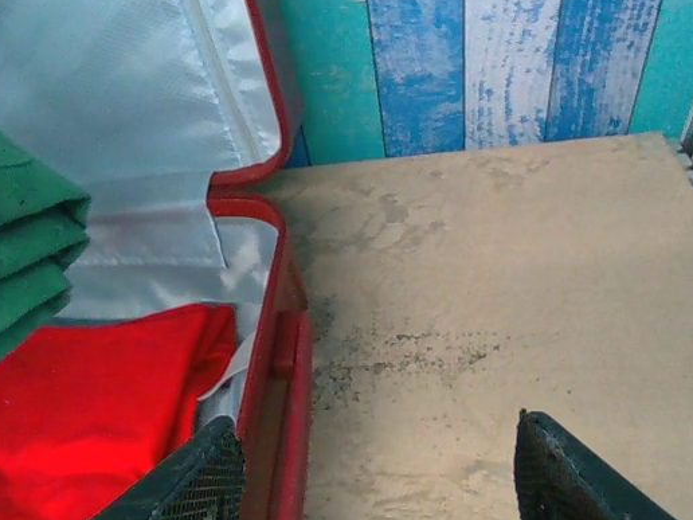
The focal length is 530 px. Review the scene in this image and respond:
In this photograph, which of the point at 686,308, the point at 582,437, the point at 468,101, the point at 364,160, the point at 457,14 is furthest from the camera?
the point at 364,160

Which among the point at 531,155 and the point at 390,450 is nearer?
the point at 390,450

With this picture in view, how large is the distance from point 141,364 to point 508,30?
1.515ft

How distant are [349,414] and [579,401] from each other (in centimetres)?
17.8

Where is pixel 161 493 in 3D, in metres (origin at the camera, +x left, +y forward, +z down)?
(0.023, 0.066, 0.029)

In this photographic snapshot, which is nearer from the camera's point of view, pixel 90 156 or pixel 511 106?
pixel 90 156

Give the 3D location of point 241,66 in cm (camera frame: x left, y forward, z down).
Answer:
(7.9, 40.0, -14.6)

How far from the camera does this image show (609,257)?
0.48 m

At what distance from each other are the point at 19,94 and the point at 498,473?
1.580ft

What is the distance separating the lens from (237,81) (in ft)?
1.34

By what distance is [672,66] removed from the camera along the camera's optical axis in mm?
538

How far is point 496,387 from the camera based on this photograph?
41.3cm

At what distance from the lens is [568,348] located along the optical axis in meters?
0.42

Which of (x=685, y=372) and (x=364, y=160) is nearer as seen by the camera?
(x=685, y=372)

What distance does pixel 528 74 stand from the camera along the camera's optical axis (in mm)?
557

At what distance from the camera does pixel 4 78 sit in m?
0.44

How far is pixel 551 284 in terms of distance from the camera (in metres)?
0.47

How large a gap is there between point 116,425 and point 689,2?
62.2 centimetres

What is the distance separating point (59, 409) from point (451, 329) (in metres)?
0.31

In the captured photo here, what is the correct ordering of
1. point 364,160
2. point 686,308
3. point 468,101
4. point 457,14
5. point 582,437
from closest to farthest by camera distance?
point 582,437 < point 686,308 < point 457,14 < point 468,101 < point 364,160

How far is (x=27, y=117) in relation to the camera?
45.3cm

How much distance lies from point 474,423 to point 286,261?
0.19m

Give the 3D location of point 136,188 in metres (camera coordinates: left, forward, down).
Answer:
(0.180, 0.458, -0.061)
